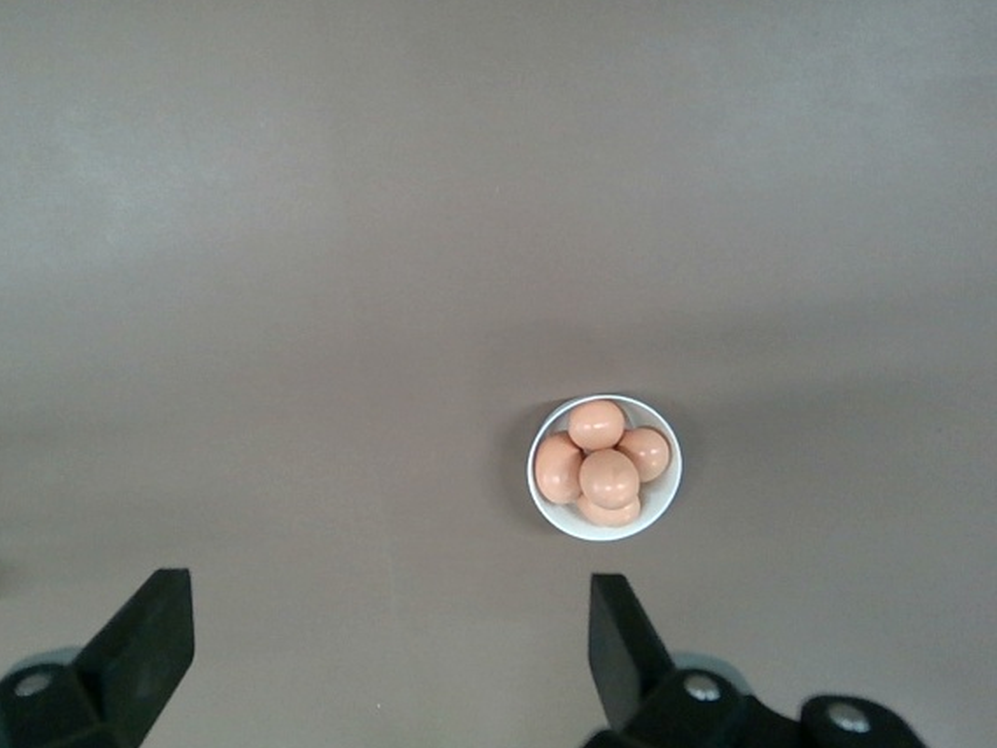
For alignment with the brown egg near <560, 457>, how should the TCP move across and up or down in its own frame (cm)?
The alignment correction needed for the brown egg near <560, 457> in the end effector's frame is 10.7 centimeters right and 7.1 centimeters down.

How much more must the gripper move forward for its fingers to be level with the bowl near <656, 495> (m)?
I'd say 0.356 meters.

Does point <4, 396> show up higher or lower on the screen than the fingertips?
In the picture, point <4, 396> appears higher than the fingertips.

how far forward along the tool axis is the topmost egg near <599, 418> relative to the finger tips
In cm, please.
Looks like 34.5 centimeters.

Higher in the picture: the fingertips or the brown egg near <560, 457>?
In the picture, the brown egg near <560, 457> appears higher than the fingertips.

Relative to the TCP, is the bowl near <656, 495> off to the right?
yes

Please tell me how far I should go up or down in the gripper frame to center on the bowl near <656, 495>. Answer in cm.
In the end effector's frame, the vertical correction needed to align with the bowl near <656, 495> is 10.3 centimeters down.

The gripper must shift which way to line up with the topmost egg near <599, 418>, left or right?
Right, no doubt.

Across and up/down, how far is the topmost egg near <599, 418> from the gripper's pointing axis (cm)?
It's 13.3 centimeters right and 3.9 centimeters down in the gripper's frame.

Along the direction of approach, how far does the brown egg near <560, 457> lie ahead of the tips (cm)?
35.4 centimeters from the fingertips.

